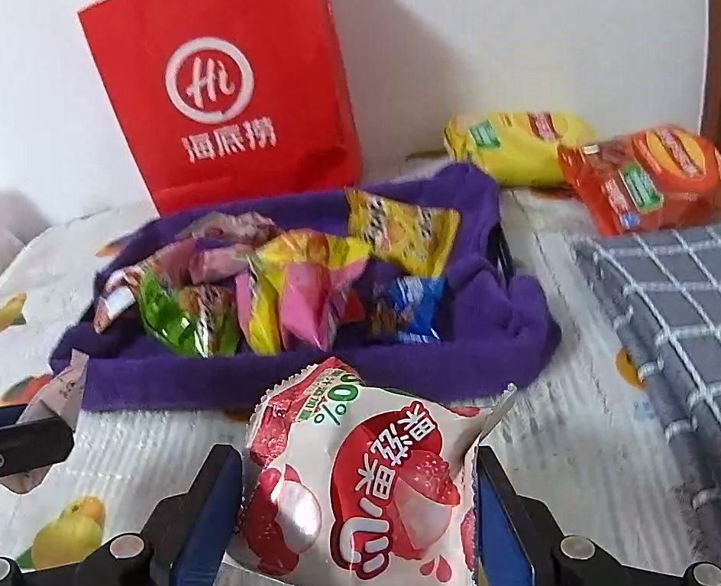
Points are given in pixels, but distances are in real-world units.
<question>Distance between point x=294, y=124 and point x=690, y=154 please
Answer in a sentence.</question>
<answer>I get 38.1 cm.</answer>
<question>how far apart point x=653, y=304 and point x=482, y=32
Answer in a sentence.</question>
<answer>They're about 37.2 cm apart.</answer>
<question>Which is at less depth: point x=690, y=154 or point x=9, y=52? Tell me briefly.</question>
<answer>Going with point x=690, y=154.</answer>
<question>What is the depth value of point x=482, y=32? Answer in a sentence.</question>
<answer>I'd estimate 46.1 cm.</answer>
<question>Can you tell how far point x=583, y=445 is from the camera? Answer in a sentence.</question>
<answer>It's 22.0 cm away.</answer>
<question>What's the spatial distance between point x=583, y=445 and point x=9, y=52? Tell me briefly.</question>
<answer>~76.4 cm</answer>
